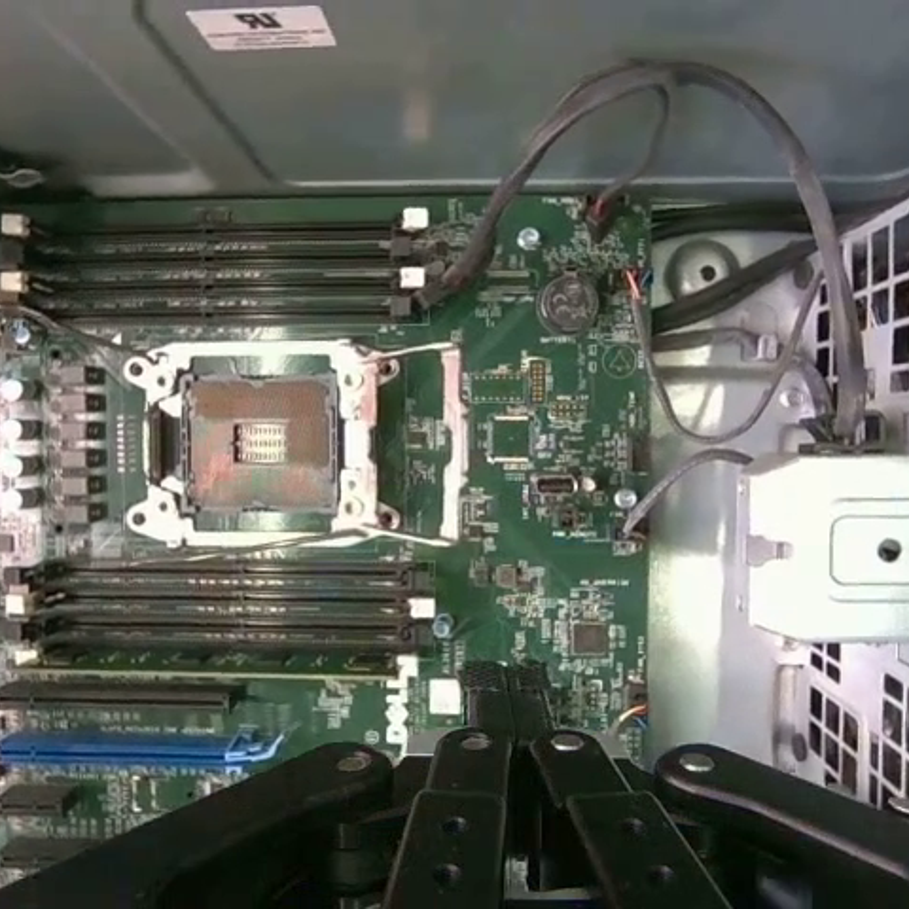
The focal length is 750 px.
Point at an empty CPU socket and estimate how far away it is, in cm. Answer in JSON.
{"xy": [258, 445], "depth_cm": 27.7}
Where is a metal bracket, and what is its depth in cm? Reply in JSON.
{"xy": [900, 550], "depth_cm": 19.2}
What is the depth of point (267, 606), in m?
0.279
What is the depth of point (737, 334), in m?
0.285
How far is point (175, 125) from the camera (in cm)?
22.0
